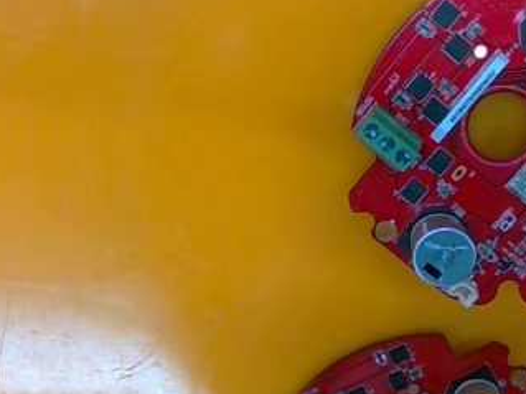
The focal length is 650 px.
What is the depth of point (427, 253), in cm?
16.4
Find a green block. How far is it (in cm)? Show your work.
Pixel: (381, 132)
Edges: (363, 119), (416, 161)
Span in pixels = √((416 − 363)² + (161 − 119)²) = 68 px
Actual span ≈ 1.7 cm
Distance from the camera = focal length × actual span ÷ span in pixels = 650 × 1.7 ÷ 68 = 16.2 cm
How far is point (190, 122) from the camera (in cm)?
17.3
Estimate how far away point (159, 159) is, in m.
0.18
